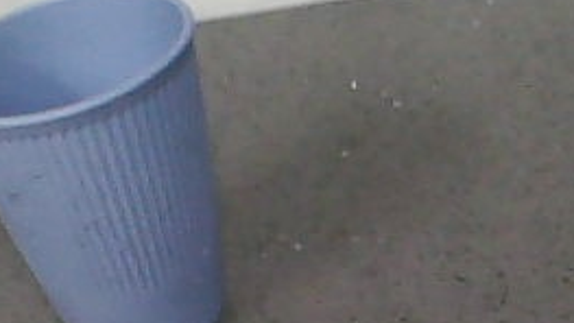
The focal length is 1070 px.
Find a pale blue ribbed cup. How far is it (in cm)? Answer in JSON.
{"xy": [55, 123], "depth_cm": 27.8}
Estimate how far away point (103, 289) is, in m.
0.325
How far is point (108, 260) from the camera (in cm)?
31.2
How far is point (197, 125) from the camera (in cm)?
31.0
